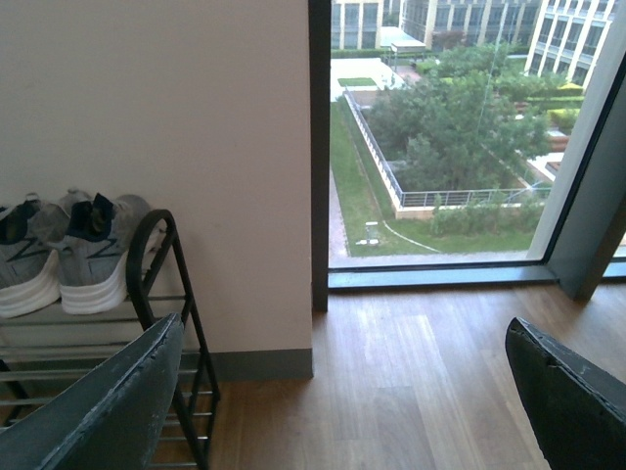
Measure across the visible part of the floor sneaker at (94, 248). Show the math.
True span ≈ 15.7 cm
Opposite edges: (77, 313), (108, 200)
Span in pixels = sqrt((108 - 77)^2 + (313 - 200)^2) = 117 px
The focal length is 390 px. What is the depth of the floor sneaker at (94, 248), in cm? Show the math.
Distance from the camera = focal length * true span / span in pixels = 390 * 15.7 / 117 = 52.3 cm
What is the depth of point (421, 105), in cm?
92.3
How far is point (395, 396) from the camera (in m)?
0.949
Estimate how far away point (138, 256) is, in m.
0.479
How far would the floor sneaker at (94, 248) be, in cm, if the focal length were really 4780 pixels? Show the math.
Distance from the camera = focal length * true span / span in pixels = 4780 * 15.7 / 117 = 641.4 cm
